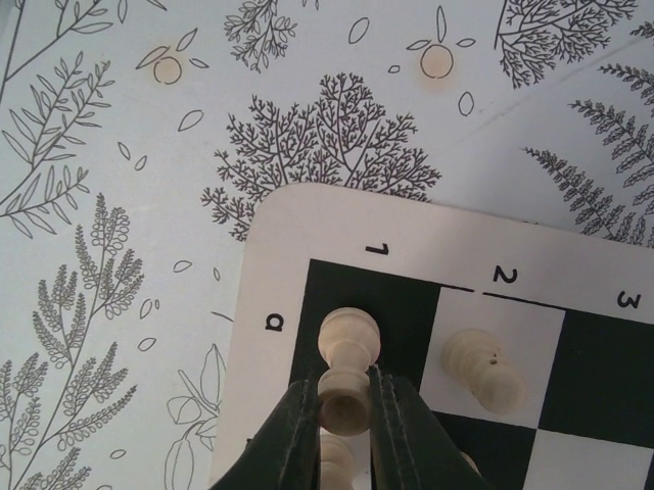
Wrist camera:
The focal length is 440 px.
What's the grasp width for the light tan pawn seen at (475,362) in metres? Digits only. 0.012
Give me the depth of the board seen at (632,327). I need it in metres. Digits only. 0.127
Camera distance of the light tan pawn seen at (475,362) in metres? Digits only. 0.110
